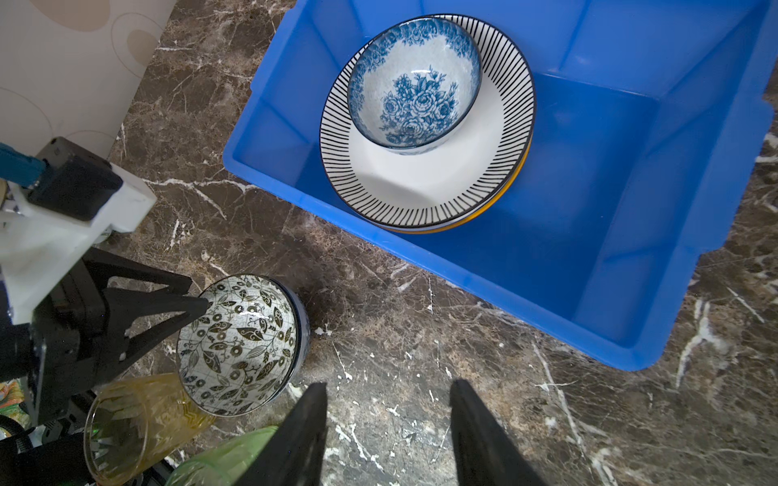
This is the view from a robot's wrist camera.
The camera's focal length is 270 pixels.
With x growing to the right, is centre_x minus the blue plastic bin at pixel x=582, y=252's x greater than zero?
no
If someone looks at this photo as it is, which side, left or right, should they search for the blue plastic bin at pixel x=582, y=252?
right
